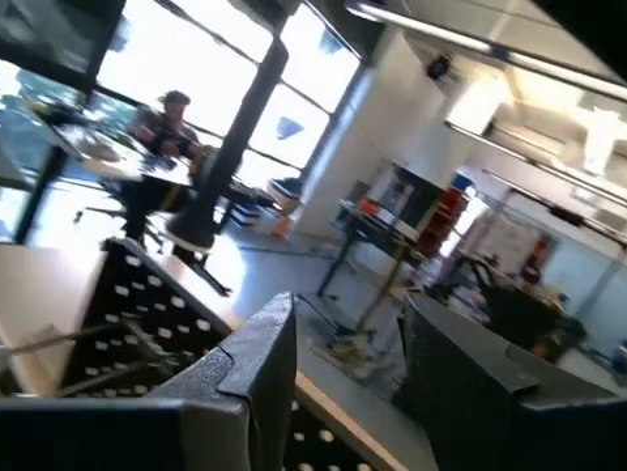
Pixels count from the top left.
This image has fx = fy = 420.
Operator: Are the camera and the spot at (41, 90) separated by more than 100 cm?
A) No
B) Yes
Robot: B
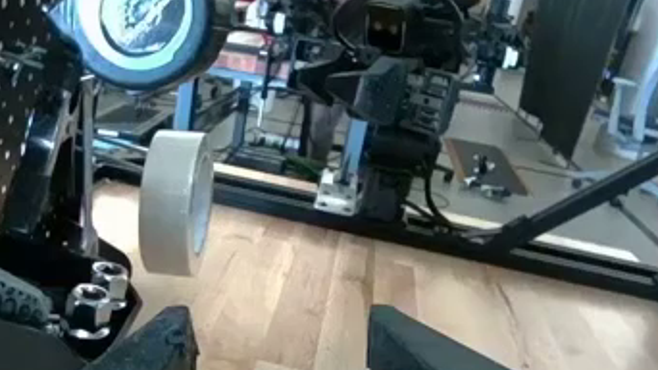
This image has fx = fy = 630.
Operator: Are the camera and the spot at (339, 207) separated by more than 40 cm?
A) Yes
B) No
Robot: A
